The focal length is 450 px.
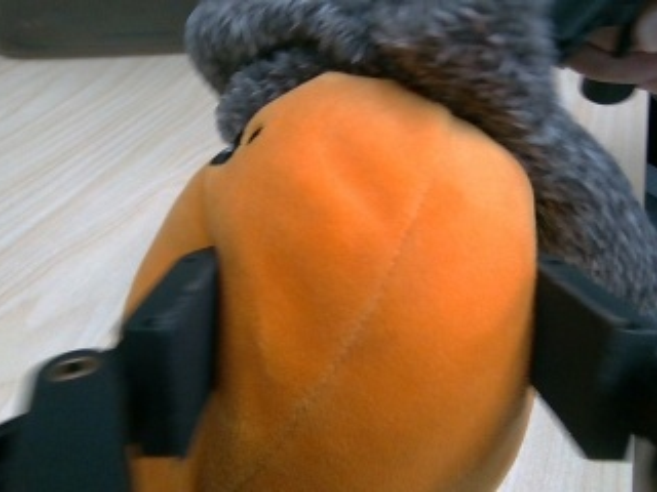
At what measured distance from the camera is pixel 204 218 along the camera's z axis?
9.5cm

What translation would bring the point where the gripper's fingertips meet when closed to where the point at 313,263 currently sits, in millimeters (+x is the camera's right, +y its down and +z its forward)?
(-12, -5, -38)

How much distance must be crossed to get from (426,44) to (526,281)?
5.6 cm

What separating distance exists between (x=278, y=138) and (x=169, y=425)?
0.053 m

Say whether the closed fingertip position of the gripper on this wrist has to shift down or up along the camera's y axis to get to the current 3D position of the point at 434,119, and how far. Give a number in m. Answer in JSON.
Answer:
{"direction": "up", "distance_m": 0.032}

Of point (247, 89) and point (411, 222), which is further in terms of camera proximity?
point (247, 89)

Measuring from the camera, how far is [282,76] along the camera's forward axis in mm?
122

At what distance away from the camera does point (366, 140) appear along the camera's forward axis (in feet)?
0.270

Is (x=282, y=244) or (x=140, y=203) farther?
(x=140, y=203)

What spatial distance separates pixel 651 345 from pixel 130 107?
290 millimetres

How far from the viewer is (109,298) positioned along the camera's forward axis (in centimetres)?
19.8

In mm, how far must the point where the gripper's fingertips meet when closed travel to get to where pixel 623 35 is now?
108

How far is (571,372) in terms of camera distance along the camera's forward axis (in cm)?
7.7

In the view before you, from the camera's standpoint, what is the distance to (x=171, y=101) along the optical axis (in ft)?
0.939

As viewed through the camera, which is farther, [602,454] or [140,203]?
[140,203]

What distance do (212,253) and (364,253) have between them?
0.107 feet

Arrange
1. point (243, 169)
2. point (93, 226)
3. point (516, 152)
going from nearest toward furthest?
point (243, 169) < point (516, 152) < point (93, 226)

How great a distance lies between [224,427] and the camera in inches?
3.10

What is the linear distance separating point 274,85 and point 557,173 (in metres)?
0.078

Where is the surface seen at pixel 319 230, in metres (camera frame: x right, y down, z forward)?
(-0.002, -0.003, 0.076)

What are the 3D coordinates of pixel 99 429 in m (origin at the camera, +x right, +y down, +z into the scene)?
(-0.027, 0.021, 0.051)

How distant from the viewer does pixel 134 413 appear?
0.066 m

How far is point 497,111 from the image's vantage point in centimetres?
10.2

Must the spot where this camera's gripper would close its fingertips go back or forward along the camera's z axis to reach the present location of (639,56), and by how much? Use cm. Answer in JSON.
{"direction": "forward", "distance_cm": 5.3}

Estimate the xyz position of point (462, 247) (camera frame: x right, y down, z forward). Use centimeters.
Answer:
(2.3, 0.0, 7.7)

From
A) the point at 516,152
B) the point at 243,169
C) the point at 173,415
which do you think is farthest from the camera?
the point at 516,152

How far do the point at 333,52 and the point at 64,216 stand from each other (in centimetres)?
17.6
